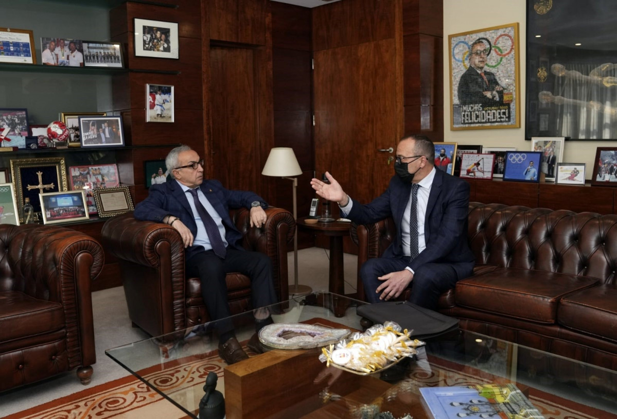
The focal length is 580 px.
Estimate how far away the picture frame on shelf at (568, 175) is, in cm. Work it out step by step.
Opposite edges: (555, 174), (585, 174)
Physical span ~ 22.1 cm
Apparent span = 585 - 555 = 30 px
Distance = focal length * physical span / apparent span = 580 * 22.1 / 30 = 427.3 cm
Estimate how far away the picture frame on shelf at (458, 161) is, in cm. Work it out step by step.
Opposite edges: (459, 144), (459, 176)
Physical span ~ 27.7 cm
Apparent span = 176 - 144 = 32 px
Distance = focal length * physical span / apparent span = 580 * 27.7 / 32 = 502.1 cm
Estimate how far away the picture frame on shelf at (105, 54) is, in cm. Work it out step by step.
Opposite edges: (82, 53), (122, 55)
Physical span ~ 32.8 cm
Apparent span = sqrt((122 - 82)**2 + (55 - 53)**2) = 40 px
Distance = focal length * physical span / apparent span = 580 * 32.8 / 40 = 475.6 cm
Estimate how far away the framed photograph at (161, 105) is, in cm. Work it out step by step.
Opposite edges: (160, 84), (160, 122)
Physical span ~ 32.6 cm
Apparent span = 122 - 84 = 38 px
Distance = focal length * physical span / apparent span = 580 * 32.6 / 38 = 497.6 cm
